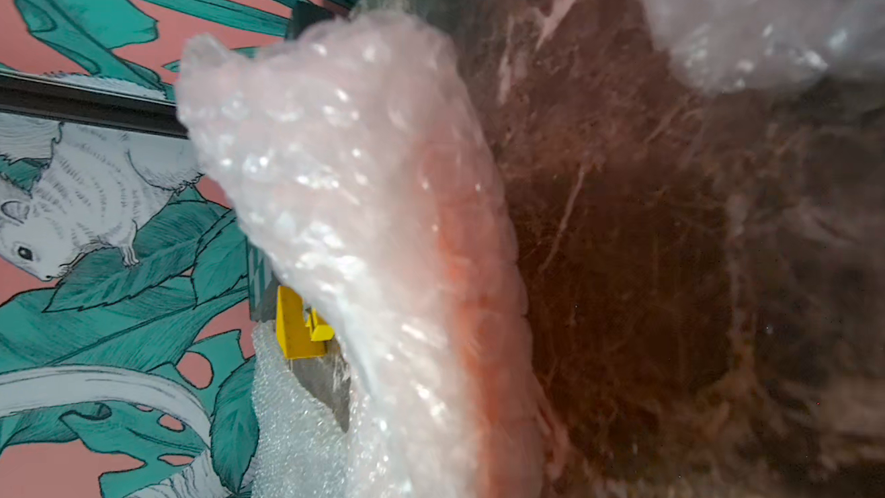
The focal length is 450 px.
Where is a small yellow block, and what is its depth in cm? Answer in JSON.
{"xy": [299, 344], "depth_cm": 34.8}
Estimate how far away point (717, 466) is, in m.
0.100
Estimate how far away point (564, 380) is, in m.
0.138
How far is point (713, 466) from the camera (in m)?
0.100
